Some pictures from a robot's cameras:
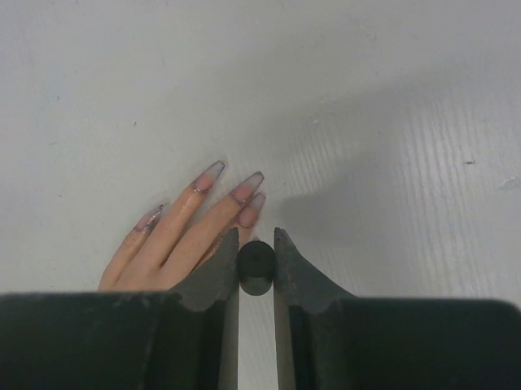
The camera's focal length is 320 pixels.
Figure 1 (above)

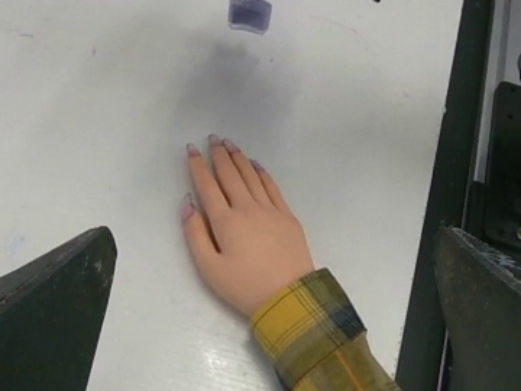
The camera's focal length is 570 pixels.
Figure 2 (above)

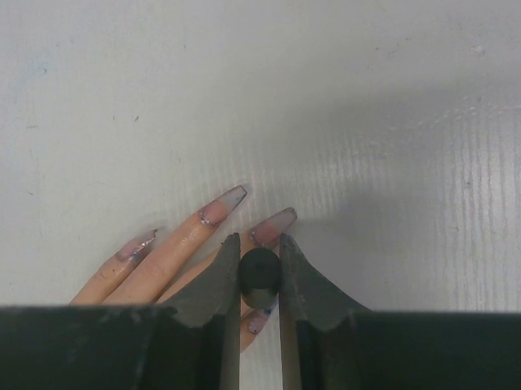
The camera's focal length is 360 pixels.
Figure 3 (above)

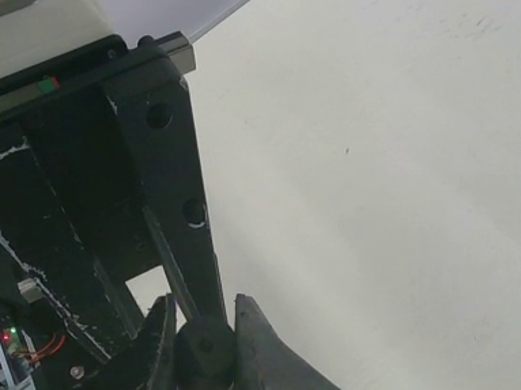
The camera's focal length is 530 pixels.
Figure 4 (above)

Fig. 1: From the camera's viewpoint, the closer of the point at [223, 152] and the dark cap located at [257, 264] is the dark cap located at [257, 264].
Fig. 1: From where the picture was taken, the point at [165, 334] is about 4 cm away.
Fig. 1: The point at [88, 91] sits 24 cm from the camera.
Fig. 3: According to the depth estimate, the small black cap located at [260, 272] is 12 cm from the camera.
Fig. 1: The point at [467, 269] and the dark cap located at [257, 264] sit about 12 cm from each other.
